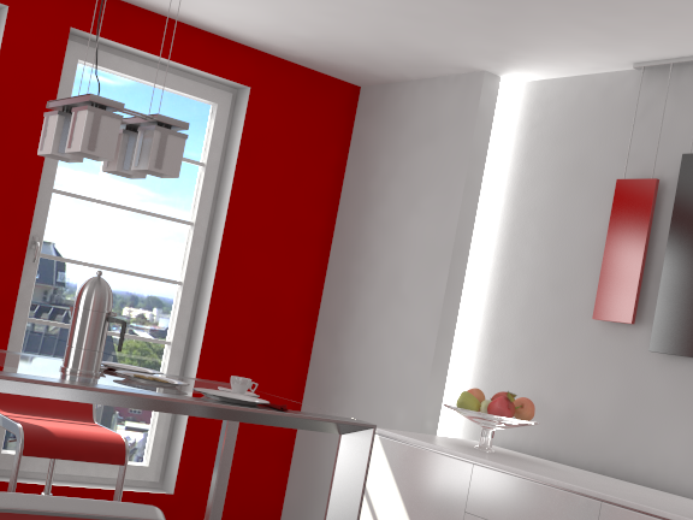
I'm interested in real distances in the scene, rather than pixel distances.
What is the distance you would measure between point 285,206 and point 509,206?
3.93 feet

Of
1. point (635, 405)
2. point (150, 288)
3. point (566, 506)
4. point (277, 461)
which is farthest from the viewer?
point (277, 461)

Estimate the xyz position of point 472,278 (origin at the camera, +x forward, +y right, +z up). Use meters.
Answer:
(5.24, 0.61, -0.09)

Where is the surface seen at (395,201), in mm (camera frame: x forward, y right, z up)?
(5474, 245, 296)

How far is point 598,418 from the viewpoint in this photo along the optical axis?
177 inches

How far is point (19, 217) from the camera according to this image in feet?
15.6

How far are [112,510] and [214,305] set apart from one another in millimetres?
3524

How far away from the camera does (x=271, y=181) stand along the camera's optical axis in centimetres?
556

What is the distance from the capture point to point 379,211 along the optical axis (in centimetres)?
556

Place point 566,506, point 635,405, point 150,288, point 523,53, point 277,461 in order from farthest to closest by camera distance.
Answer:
point 277,461, point 150,288, point 523,53, point 635,405, point 566,506

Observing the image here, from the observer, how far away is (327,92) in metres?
5.76

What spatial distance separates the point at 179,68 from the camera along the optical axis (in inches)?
208

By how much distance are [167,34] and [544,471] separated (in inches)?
107

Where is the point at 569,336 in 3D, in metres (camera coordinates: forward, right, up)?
(4.70, 0.97, -0.33)

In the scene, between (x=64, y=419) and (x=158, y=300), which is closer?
(x=64, y=419)

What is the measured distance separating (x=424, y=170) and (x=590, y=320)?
47.1 inches

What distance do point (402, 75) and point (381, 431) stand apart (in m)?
1.94

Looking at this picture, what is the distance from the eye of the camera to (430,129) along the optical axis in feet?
17.6

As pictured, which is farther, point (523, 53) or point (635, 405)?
point (523, 53)

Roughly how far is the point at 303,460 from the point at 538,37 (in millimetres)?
2511

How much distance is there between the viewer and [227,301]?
5.44m

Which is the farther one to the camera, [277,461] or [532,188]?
[277,461]

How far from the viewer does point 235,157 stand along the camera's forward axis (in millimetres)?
5449
